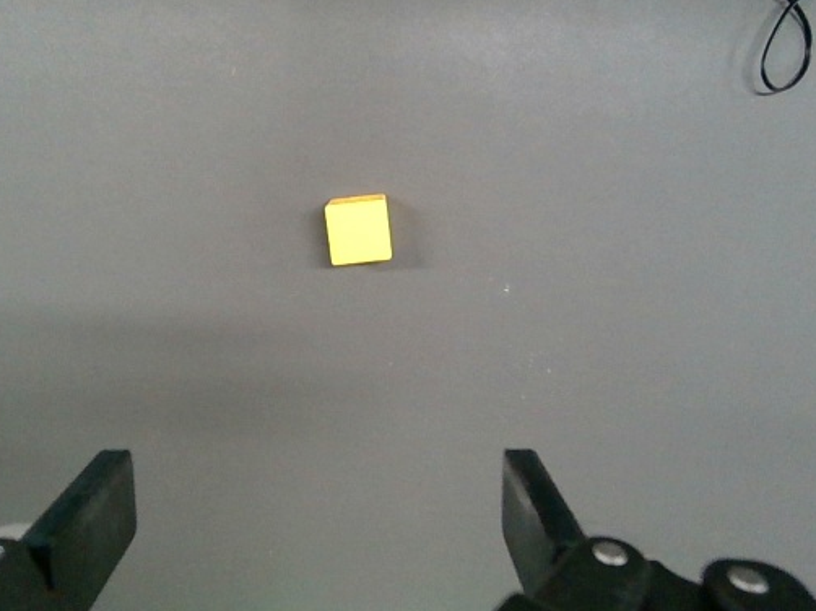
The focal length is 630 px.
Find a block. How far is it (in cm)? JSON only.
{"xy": [360, 231], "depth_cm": 51.9}
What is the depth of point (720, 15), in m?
0.522
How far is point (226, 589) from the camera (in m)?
0.640
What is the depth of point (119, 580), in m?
0.644
